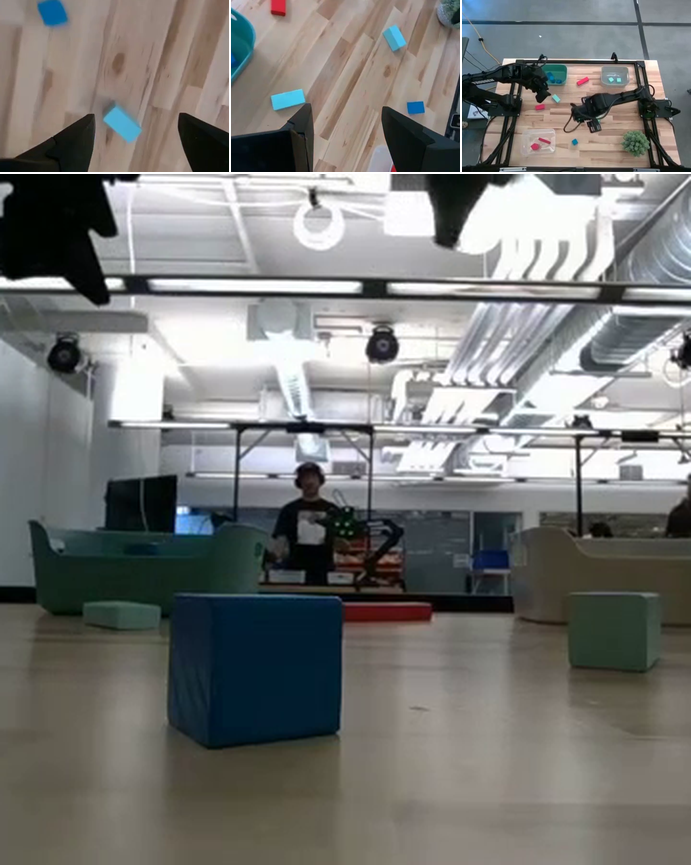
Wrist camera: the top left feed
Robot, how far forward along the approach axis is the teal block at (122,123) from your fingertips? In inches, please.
6.1 inches
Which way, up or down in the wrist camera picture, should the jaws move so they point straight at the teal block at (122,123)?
down
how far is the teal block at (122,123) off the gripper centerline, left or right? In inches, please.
0.4 inches left
